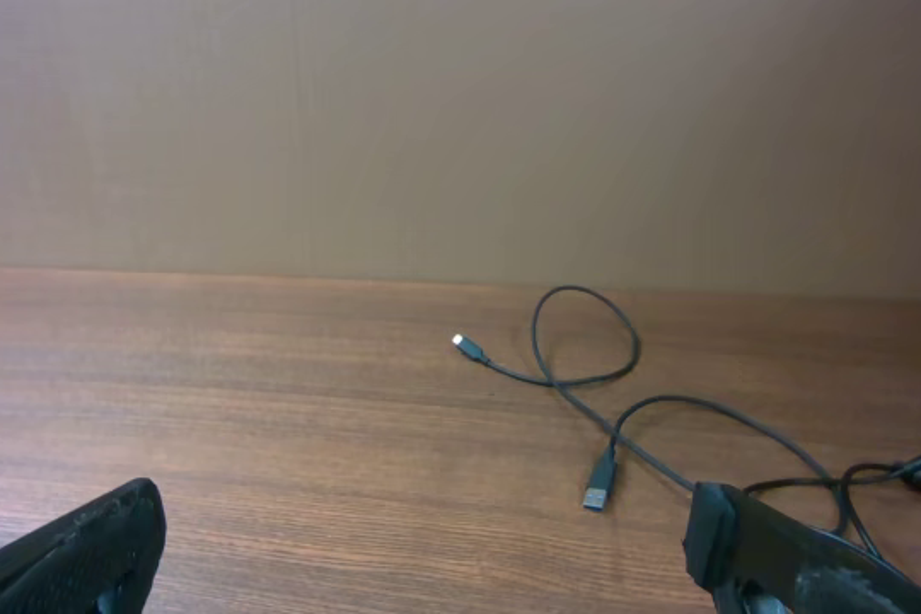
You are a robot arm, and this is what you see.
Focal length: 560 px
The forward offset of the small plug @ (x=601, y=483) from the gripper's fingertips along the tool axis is 0.191 m.
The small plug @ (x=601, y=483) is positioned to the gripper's right.
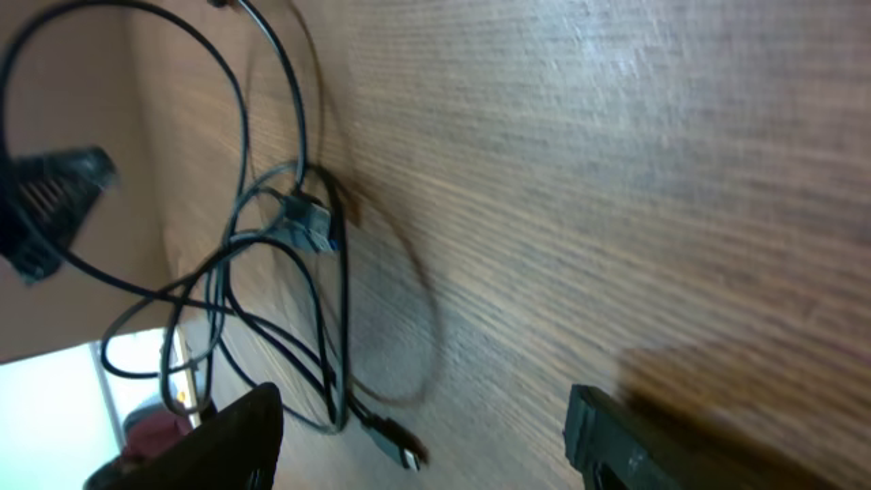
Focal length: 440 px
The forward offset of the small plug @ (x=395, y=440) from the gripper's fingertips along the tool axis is 0.064 m.
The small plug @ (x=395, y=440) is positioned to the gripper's left.
